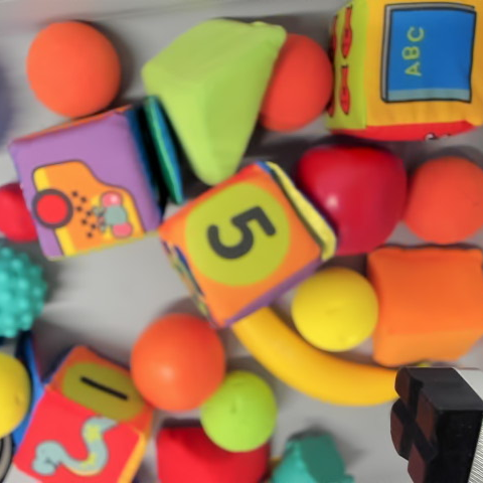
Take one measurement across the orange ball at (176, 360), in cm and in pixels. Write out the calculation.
Physical size ≈ 6.6 cm
Opposite edges: (147, 328), (208, 396)
Apparent size = √((208 − 147)² + (396 − 328)²) = 91 px
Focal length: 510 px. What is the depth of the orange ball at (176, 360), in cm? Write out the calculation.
Depth = focal length × physical size / apparent size = 510 × 6.6 / 91 = 37.0 cm
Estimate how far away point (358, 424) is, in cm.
44.8
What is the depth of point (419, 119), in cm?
30.3
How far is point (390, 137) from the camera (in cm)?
31.5
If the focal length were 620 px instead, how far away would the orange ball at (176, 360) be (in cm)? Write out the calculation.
Depth = focal length × physical size / apparent size = 620 × 6.6 / 91 = 45.0 cm
